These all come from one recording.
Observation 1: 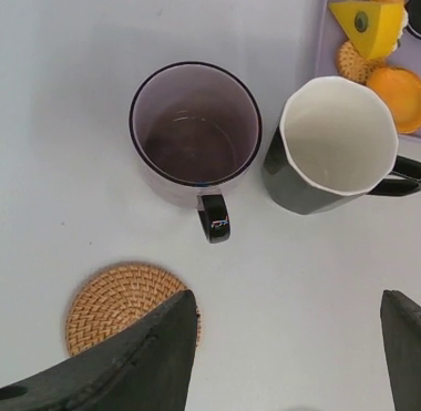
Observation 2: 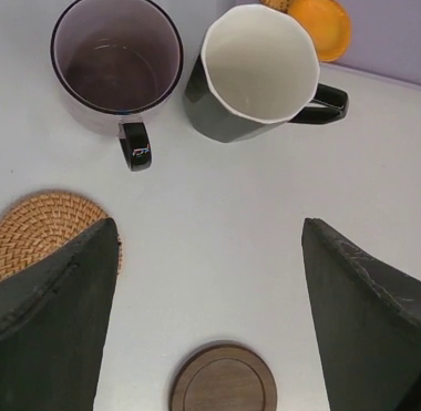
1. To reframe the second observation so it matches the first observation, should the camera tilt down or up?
up
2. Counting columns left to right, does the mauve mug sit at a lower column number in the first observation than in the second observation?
no
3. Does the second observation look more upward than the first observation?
no
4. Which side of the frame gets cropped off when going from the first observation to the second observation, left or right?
left
